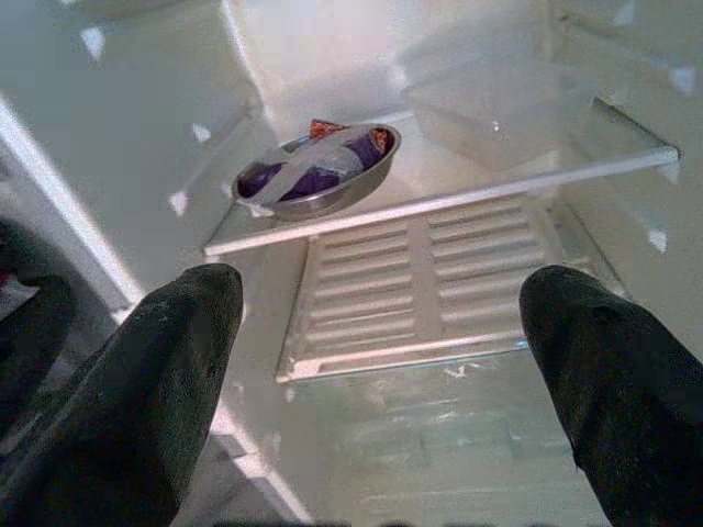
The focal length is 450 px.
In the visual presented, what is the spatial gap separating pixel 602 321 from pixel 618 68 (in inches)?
14.16

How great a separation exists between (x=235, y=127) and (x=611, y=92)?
0.356 meters

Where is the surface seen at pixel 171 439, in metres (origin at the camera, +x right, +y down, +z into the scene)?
(-0.028, 0.026, 0.067)

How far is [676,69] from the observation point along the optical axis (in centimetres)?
28.2

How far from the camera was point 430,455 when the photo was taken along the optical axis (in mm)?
566

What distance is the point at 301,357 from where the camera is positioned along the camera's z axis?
44.6cm

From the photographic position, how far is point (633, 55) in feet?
1.063

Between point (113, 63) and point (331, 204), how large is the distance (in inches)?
7.29

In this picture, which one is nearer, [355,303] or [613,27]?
[613,27]

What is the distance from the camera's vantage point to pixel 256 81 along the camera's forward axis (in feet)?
1.747

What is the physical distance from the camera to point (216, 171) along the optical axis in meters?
0.425

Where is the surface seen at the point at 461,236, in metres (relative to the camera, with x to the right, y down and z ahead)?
(0.122, -0.033, 0.507)

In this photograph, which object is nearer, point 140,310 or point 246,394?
point 140,310

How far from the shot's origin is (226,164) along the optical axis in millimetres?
444

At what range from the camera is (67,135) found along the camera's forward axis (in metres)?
0.273

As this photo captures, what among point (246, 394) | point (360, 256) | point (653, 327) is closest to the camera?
point (653, 327)

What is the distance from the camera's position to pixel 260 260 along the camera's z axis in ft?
1.601

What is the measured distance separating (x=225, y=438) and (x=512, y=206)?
1.303ft

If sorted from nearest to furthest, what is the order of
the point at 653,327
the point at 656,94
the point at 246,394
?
1. the point at 653,327
2. the point at 656,94
3. the point at 246,394

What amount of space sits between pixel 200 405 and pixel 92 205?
0.258m

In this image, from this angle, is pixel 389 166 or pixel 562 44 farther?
pixel 562 44

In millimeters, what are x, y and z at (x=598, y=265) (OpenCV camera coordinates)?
(252, -1, 459)

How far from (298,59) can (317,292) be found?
0.272 meters
